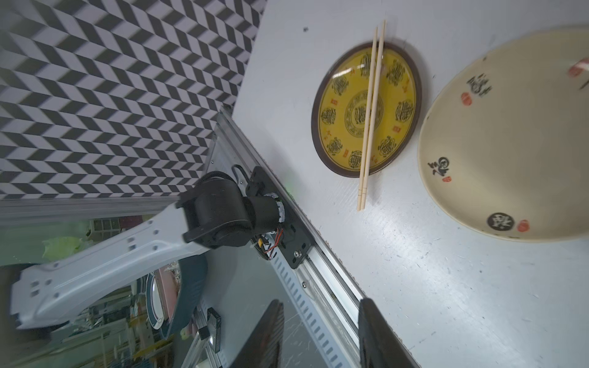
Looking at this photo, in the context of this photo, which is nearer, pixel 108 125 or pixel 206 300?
pixel 108 125

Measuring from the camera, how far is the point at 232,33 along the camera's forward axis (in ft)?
1.341

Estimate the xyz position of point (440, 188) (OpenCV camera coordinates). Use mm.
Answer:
(129, -4, 204)

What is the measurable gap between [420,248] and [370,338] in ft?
0.618

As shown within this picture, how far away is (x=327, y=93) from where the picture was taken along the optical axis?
11.34 inches

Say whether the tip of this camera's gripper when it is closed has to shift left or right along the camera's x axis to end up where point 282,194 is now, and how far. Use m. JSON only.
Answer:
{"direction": "left", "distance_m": 0.050}

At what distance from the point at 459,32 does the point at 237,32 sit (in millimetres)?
393

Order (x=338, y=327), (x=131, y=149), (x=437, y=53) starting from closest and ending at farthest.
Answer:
(x=437, y=53) < (x=338, y=327) < (x=131, y=149)

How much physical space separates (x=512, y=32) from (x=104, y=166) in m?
0.665

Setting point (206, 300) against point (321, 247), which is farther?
point (206, 300)

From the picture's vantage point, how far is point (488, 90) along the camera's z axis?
0.598 ft

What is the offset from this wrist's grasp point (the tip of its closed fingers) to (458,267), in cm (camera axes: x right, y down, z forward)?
(14.8, 1.9, 11.1)

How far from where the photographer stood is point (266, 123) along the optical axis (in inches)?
15.38

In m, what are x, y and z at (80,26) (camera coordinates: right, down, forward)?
(-0.335, -0.224, 0.300)

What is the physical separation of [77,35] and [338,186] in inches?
17.19

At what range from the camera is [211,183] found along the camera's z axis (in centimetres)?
27.9

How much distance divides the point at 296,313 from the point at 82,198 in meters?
0.514

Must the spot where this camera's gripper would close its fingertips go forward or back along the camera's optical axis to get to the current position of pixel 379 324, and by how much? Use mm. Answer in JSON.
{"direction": "back", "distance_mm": 22}

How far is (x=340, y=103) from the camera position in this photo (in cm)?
27.9

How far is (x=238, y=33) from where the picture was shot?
1.366ft

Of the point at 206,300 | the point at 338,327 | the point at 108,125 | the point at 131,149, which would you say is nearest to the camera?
the point at 338,327

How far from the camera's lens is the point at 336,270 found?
30.2 cm

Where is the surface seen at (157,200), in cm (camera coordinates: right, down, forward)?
(-41.5, 2.1, 55.9)

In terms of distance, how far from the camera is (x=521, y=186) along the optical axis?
17.4cm

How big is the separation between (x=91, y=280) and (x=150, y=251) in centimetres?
6.2

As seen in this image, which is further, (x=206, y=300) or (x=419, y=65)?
(x=206, y=300)

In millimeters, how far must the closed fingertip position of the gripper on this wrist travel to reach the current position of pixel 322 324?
263
